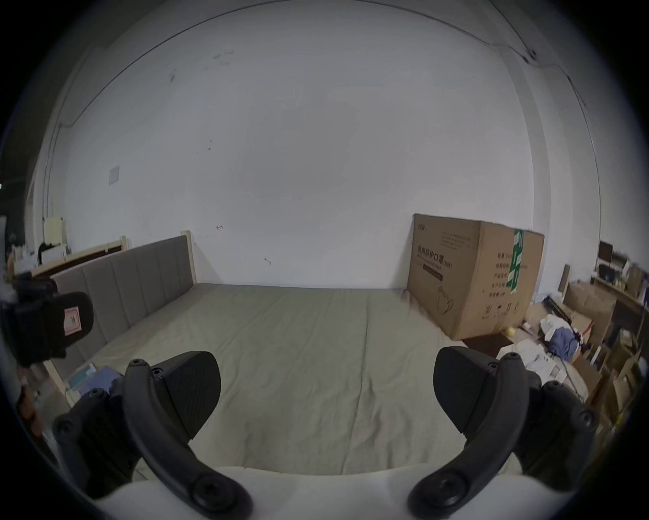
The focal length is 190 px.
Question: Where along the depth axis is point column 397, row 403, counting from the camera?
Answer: 403 mm

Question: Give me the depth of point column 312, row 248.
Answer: 1170 mm

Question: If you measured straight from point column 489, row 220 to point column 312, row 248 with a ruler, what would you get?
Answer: 1357 mm

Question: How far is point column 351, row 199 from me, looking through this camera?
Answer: 1099 mm

